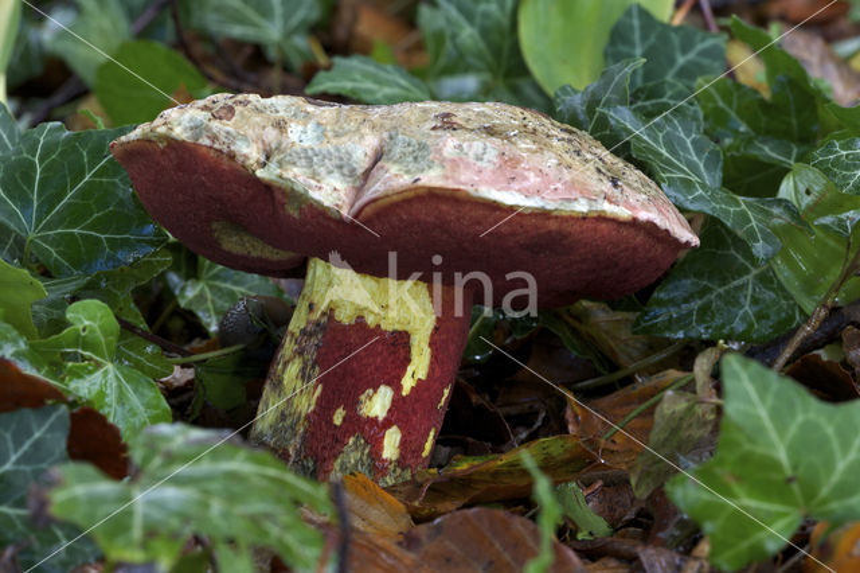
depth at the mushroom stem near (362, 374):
12 inches
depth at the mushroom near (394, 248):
11 inches
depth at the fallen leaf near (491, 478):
12 inches
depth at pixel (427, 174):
11 inches
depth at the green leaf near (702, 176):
14 inches
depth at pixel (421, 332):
12 inches
